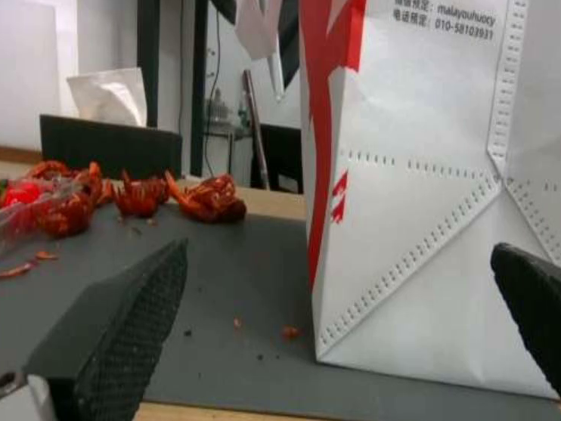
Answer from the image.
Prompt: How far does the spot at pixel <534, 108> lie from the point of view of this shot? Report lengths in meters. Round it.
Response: 0.20 m

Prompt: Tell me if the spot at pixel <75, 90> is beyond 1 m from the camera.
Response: No

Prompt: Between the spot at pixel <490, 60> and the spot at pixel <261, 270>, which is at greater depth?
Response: The spot at pixel <261, 270>

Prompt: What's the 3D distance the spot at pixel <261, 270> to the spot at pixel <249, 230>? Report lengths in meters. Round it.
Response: 0.12 m

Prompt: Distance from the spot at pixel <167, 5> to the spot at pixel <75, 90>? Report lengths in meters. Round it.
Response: 0.41 m

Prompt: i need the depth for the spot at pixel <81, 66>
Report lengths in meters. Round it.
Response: 0.82 m

